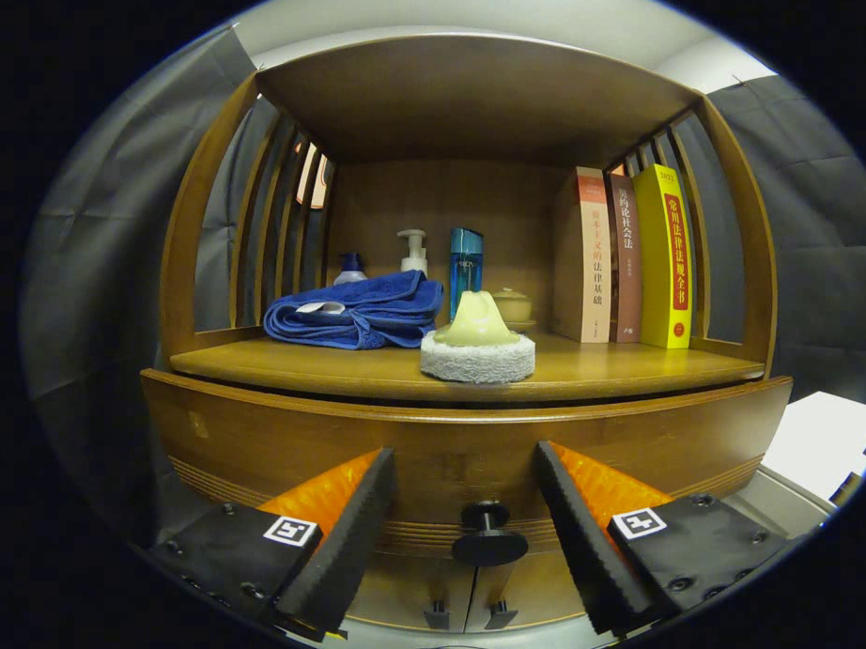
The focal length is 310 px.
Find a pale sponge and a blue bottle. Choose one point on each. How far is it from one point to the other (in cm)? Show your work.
Pale sponge: at (493, 363), depth ≈ 17.8 cm
Blue bottle: at (464, 237), depth ≈ 45.5 cm
Difference in the image plane ≈ 18.8 cm
Depth difference = 45.5 − 17.8 = 27.7 cm
Total distance = √(difference in the image plane² + depth difference²) = √(18.8² + 27.7²) = 33.5 cm
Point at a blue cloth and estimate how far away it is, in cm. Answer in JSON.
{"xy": [394, 302], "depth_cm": 30.2}
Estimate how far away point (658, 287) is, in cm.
32.6
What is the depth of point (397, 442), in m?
0.151
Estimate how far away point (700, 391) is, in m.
0.180
